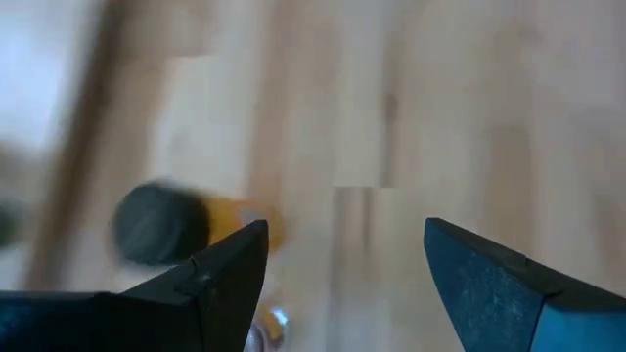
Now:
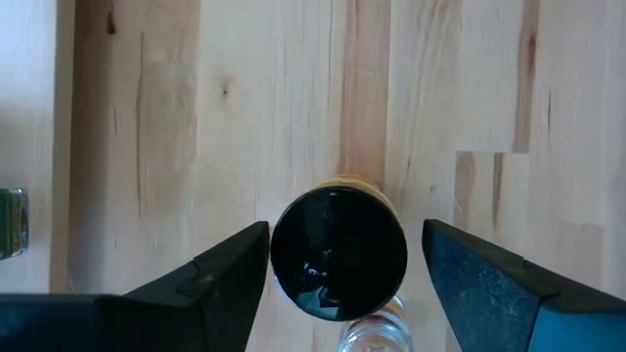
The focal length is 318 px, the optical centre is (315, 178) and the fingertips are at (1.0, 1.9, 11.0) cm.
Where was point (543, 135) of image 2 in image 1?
[403, 172]
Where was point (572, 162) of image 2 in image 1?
[428, 195]
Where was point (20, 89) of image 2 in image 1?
[23, 134]
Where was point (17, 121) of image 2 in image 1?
[18, 157]
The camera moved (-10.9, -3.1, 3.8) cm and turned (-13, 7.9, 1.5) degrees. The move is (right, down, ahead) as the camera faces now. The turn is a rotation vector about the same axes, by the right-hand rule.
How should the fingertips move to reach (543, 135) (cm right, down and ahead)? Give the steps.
In image 1: (403, 172)
Lens distortion: small
Without the rotation = (403, 172) rotated by (13, -7.9, -1.5) degrees = (358, 98)
Disparity in x = 358 − 543 = -185 px
Pixels from centre = 358 − 315 = 43 px
Depth = (focal length × move right − pixels from centre × move ahead) ÷ disparity = (318 × (-10.9) − 43 × 3.8) ÷ (-185) = (-3466.2 − 163.4) ÷ (-185) = -3629.6 ÷ (-185) = 19.6 cm
Right of the camera ≈ 14.3 cm
Down from the camera ≈ -2.7 cm
Offset = (right, down, depth) − fingertips = (14.3, -2.7, 19.6) − (1.0, 1.9, 11.0) = (13.3, -4.6, 8.6) cm
Between the fingers? no
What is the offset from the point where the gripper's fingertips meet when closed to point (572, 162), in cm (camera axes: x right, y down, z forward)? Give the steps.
In image 1: (428, 195)
Lens distortion: small
Without the rotation = (428, 195) rotated by (13, -7.9, -1.5) degrees = (381, 121)
Disparity in x = 381 − 572 = -191 px
Pixels from centre = 381 − 315 = 66 px
Depth = (focal length × move right − pixels from centre × move ahead) ÷ disparity = (318 × (-10.9) − 66 × 3.8) ÷ (-191) = (-3466.2 − 250.8) ÷ (-191) = -3717 ÷ (-191) = 19.5 cm
Right of the camera ≈ 16.0 cm
Down from the camera ≈ -1.0 cm
Offset = (right, down, depth) − fingertips = (16.0, -1.0, 19.5) − (1.0, 1.9, 11.0) = (15.0, -2.9, 8.5) cm
Between the fingers? no
